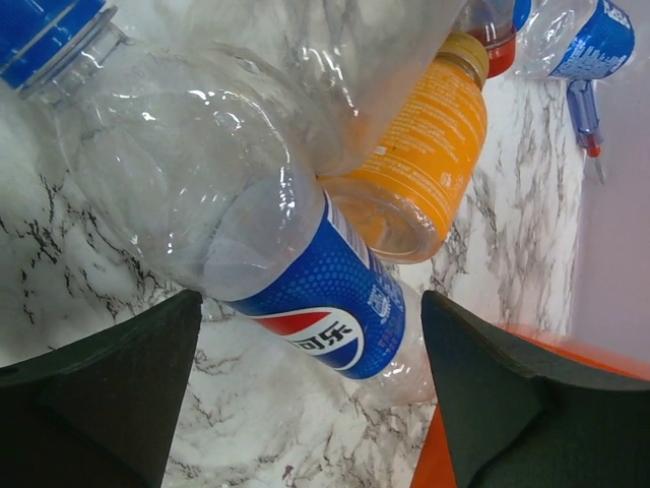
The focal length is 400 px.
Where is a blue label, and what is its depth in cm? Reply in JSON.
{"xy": [335, 304], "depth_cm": 13.8}
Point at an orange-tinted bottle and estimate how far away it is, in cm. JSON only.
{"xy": [402, 198], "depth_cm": 16.1}
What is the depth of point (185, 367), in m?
0.13
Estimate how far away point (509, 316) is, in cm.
44.5
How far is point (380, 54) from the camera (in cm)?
20.8
